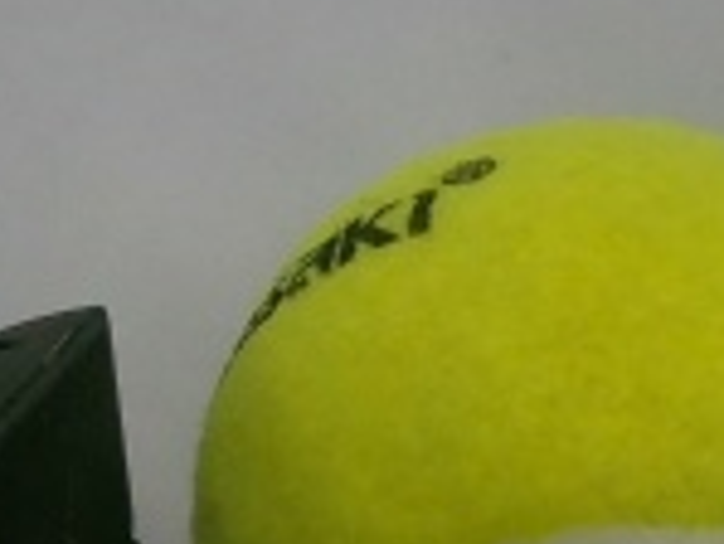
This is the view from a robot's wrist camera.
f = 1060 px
(1) Distance of pixel [75, 206] from the lens?
Solution: It's 15 centimetres away.
(2) Find how much deeper pixel [138, 225] is than the fuzzy yellow tennis ball seen at [600, 536] in this image.
Solution: My estimate is 8 centimetres.
(3) Of pixel [473, 187] and pixel [721, 99], is the latter farther from the camera?
Solution: Yep
(4) What's the distance from my viewpoint to pixel [527, 255]?
Solution: The camera is 7 centimetres from pixel [527, 255].
(5) What's the distance to pixel [386, 255] from the camera position?
Solution: Maybe 8 centimetres.
(6) So how far away from us is pixel [157, 371] in this picture?
Solution: That's 14 centimetres.
